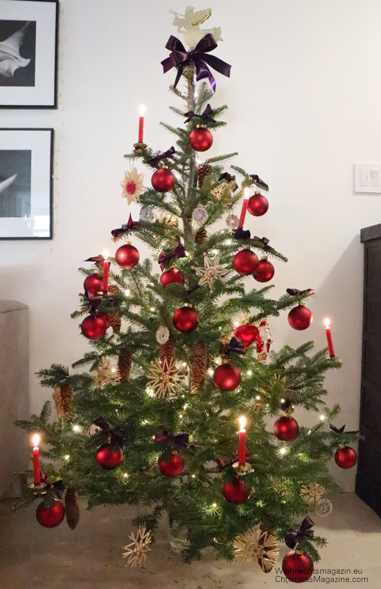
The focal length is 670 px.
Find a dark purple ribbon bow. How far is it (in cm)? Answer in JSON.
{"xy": [195, 59], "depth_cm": 208.9}
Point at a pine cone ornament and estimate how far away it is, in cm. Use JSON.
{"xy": [198, 368], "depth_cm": 198.6}
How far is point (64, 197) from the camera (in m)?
2.753
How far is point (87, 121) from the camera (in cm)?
275.7
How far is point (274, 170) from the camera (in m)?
2.811
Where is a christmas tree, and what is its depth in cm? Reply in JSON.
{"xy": [190, 362], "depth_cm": 214.0}
